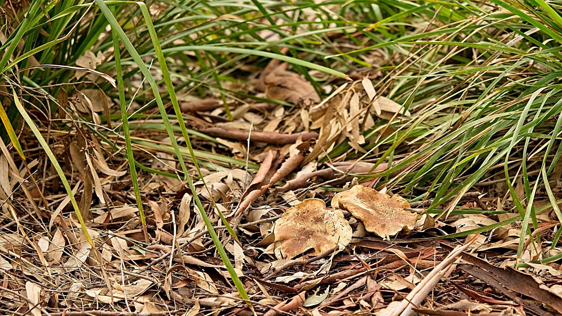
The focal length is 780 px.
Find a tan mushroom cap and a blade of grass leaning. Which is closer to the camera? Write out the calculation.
Tan mushroom cap: at (376, 210), depth: about 114.4 cm
Blade of grass leaning: at (127, 131), depth: about 101.0 cm
Depths: 101.0 < 114.4
Answer: blade of grass leaning
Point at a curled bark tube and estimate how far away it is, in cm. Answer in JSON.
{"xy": [258, 135], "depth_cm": 145.4}
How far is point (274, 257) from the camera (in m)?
1.138
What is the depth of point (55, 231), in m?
1.182
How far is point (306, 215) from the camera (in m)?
1.145
